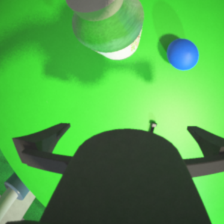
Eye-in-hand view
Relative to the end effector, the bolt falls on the right.
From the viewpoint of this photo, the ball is 137mm away.
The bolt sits 197mm from the camera.
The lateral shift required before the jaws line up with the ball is 62mm to the right.
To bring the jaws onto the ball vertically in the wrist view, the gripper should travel 68mm up.
